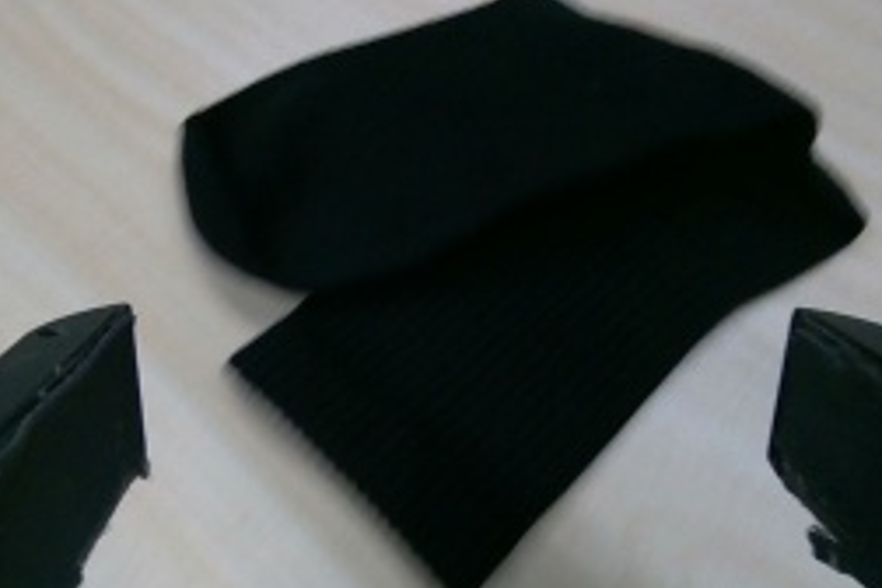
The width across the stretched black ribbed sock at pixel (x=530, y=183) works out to 13.9 cm.
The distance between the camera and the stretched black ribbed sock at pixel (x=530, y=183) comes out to 18.9 cm.
